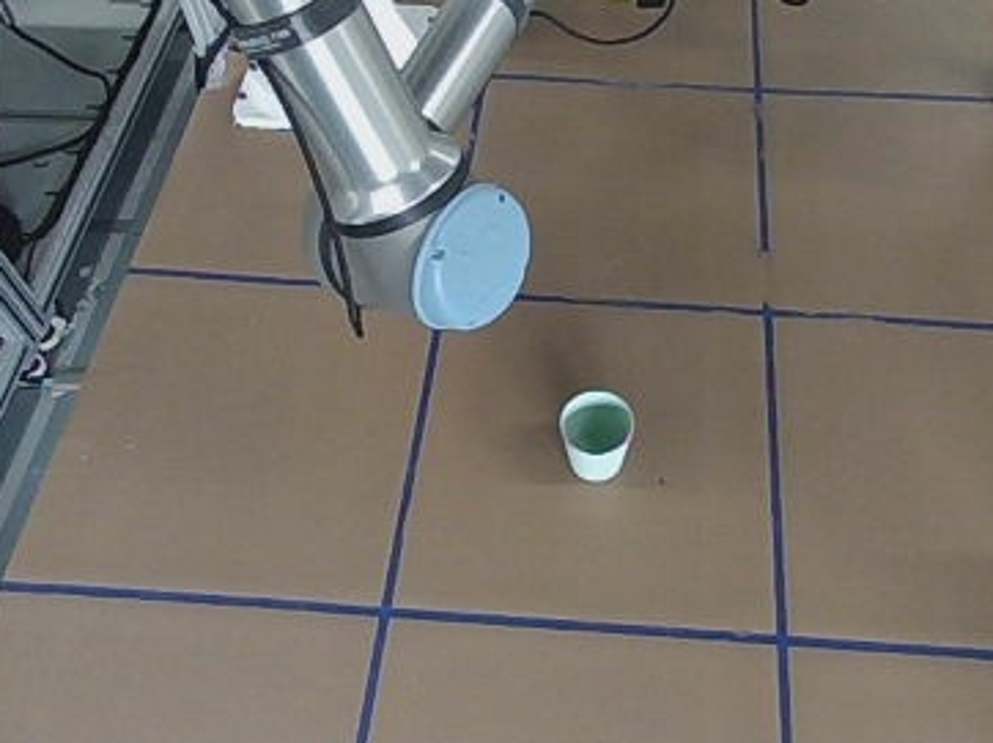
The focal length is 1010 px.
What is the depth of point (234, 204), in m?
1.341
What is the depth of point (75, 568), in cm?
104.8
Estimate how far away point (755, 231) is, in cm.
131.0
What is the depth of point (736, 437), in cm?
113.7
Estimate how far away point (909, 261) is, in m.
1.284
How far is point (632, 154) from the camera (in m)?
1.389
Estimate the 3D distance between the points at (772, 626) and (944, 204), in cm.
63.9
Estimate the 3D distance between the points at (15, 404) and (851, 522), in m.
1.777
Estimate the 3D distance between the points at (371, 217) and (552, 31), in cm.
87.2
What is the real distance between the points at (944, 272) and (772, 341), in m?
0.250
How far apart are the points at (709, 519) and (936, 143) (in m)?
0.666
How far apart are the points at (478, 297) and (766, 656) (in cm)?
48.0
